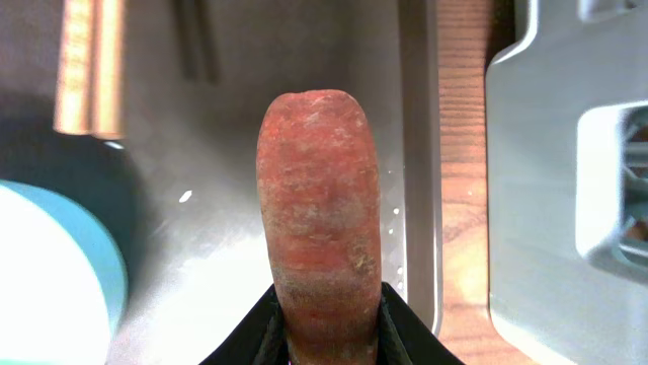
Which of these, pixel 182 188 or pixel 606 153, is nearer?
pixel 606 153

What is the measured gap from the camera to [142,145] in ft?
0.526

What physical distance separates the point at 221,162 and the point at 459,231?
13.9cm

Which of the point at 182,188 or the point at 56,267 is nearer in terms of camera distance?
the point at 56,267

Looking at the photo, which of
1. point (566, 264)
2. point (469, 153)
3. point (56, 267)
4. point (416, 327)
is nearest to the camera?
point (416, 327)

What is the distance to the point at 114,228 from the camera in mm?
162

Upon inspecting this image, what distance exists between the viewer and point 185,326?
6.78 inches

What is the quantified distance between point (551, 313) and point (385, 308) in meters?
0.131

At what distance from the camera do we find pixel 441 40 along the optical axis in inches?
7.06

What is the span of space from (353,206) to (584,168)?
0.121m

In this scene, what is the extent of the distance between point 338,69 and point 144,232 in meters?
0.129

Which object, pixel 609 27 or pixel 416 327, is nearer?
pixel 416 327

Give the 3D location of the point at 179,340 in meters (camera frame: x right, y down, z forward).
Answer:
(-0.078, 0.083, 0.172)

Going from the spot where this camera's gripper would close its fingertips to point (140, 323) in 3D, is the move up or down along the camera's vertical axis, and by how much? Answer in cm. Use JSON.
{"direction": "down", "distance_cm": 3.9}

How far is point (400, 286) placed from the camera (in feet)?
0.614

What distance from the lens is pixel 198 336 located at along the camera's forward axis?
0.174 meters

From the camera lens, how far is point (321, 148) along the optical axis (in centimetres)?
6.7

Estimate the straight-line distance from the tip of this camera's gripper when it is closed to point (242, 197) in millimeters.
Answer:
90

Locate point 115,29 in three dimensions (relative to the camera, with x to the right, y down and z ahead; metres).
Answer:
(-0.063, -0.046, 0.098)

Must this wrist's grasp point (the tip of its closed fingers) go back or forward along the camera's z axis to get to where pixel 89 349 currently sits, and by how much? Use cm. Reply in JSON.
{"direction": "forward", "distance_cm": 2.6}

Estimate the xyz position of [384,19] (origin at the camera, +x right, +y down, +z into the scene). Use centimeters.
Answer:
(3.0, -8.6, 17.2)

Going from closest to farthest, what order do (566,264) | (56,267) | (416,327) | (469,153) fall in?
(416,327)
(56,267)
(566,264)
(469,153)

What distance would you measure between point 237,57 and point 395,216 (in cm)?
11.7

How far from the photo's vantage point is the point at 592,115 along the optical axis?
0.425 ft

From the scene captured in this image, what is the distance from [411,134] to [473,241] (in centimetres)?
7.5

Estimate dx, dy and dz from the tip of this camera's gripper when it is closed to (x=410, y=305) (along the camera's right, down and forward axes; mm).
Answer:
(49, 36, 92)

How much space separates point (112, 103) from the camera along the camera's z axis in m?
0.095
